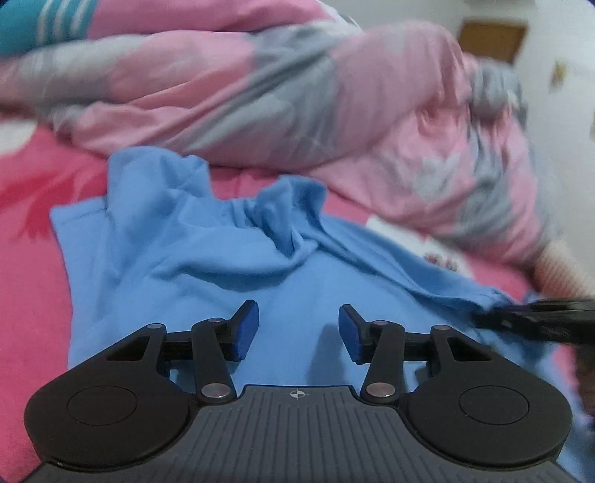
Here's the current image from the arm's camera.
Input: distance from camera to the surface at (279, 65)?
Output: 23.1 cm
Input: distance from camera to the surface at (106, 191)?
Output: 17.6 cm
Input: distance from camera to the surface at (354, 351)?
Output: 10.4 cm
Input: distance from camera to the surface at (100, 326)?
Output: 10.2 cm
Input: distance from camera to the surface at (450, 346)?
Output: 8.4 cm
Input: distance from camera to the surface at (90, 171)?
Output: 18.4 cm
